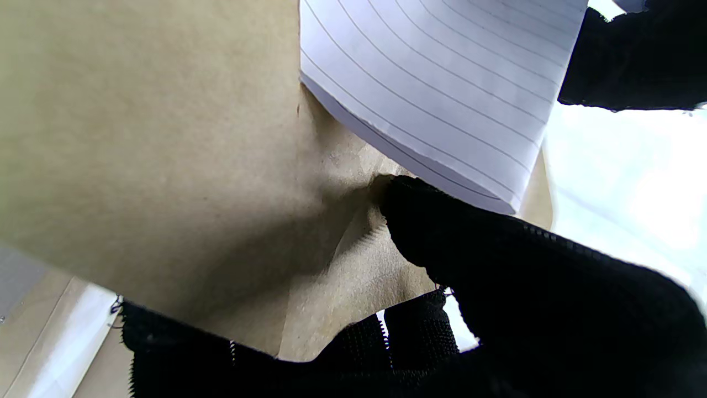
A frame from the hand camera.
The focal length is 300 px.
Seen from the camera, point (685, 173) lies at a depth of 70.6 cm.
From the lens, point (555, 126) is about 64.9 cm away.
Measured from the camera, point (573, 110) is 67.4 cm away.
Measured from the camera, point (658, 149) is 70.6 cm away.
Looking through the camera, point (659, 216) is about 65.6 cm away.
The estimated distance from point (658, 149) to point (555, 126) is 29.8 cm.
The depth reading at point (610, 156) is 66.6 cm.
